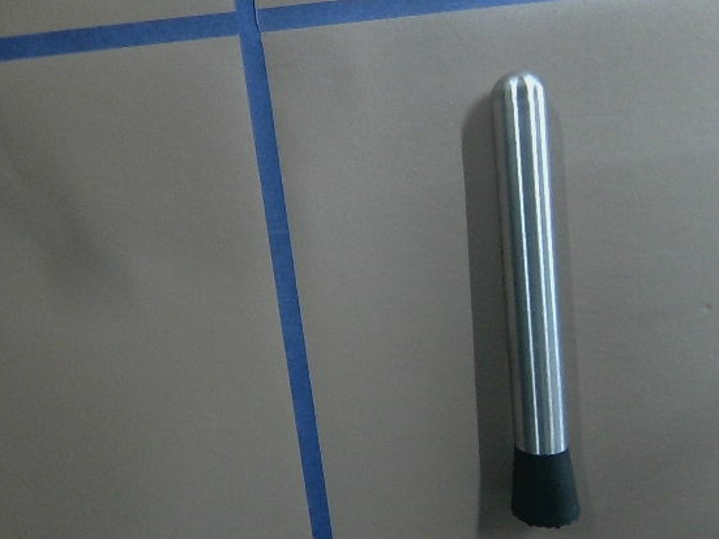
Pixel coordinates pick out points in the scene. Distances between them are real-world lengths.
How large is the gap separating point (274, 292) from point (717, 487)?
25.2cm

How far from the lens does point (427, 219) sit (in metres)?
0.285

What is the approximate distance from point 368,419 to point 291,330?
58 mm

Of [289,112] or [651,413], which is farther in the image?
[651,413]

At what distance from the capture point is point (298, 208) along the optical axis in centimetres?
27.9

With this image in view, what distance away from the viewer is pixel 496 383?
0.985 ft

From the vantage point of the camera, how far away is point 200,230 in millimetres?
276

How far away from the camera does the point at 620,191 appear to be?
292 mm

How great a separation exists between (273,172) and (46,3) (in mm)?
119

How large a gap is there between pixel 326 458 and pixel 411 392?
0.053 meters

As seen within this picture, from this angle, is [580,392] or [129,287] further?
[580,392]

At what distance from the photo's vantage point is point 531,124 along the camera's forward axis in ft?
0.871

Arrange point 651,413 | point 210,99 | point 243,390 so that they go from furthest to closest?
point 651,413 → point 243,390 → point 210,99

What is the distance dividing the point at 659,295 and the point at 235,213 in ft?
0.688

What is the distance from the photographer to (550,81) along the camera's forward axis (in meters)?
0.281

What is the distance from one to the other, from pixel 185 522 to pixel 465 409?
147 mm

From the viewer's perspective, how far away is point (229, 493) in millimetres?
295

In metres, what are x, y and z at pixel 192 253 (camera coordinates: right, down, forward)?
(-0.076, -0.007, 0.277)

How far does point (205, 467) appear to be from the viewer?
0.958 feet

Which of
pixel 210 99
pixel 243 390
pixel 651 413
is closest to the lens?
pixel 210 99

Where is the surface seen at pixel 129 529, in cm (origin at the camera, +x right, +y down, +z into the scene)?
(-11.1, 12.6, 29.3)

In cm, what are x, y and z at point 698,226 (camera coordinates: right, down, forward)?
(16.6, -2.1, 29.8)

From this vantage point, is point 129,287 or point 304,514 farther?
point 304,514
